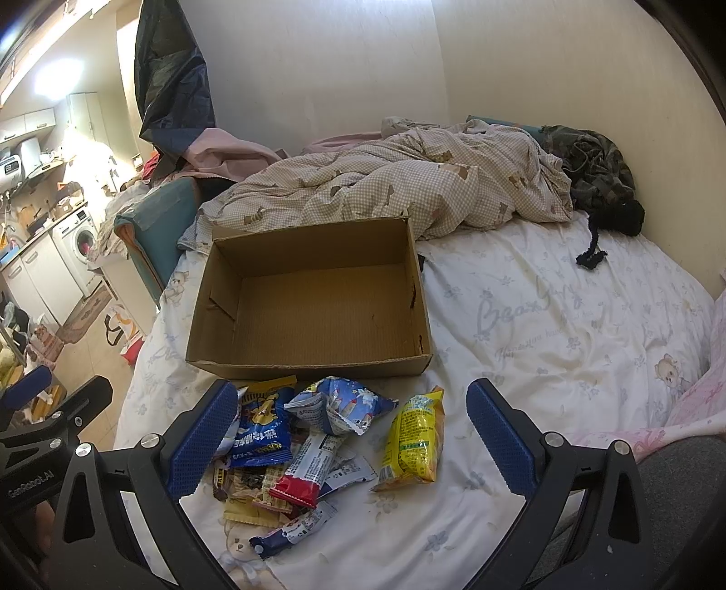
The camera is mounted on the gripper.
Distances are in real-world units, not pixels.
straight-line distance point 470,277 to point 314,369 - 32.0 cm
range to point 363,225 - 35.5 cm
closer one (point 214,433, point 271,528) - point 214,433
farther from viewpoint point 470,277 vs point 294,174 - point 294,174
